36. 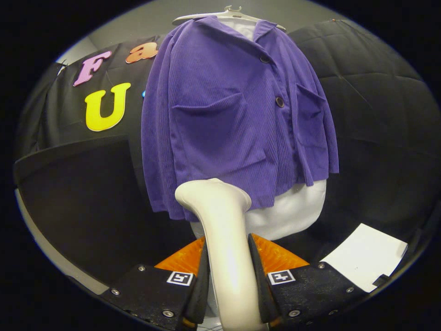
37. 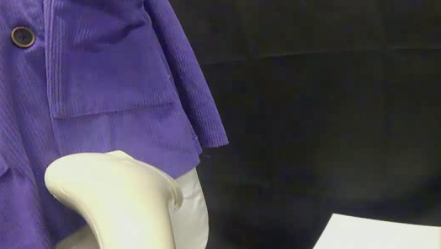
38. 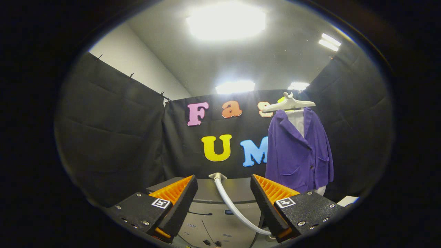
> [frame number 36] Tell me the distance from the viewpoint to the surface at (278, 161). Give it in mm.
241 mm from the camera.
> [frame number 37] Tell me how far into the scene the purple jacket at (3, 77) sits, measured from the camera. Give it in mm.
Roughly 155 mm from the viewpoint.
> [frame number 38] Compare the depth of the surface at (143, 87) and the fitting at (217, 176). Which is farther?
The surface at (143, 87) is the farther one.
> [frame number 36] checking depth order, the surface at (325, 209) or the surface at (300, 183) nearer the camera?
The surface at (300, 183) is nearer.
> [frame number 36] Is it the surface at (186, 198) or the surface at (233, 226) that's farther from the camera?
The surface at (186, 198) is further.
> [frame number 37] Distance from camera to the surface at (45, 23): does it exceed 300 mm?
No
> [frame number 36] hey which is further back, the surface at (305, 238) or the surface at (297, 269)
My answer is the surface at (305, 238).
